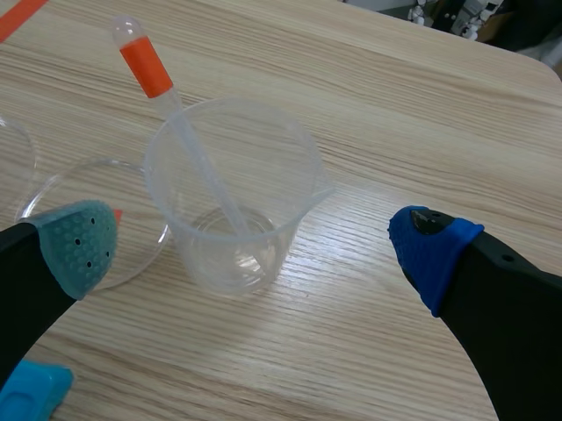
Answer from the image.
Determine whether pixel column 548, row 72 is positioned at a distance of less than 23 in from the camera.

yes

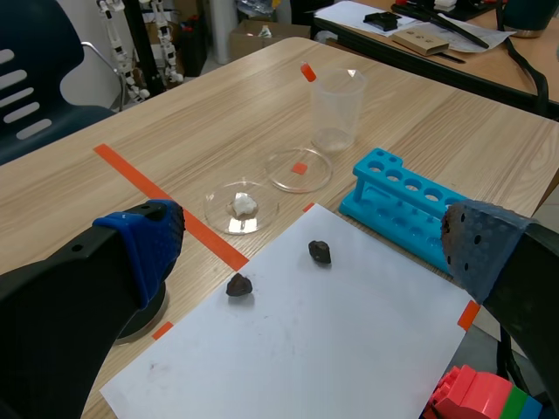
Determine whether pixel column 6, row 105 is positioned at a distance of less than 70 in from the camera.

yes

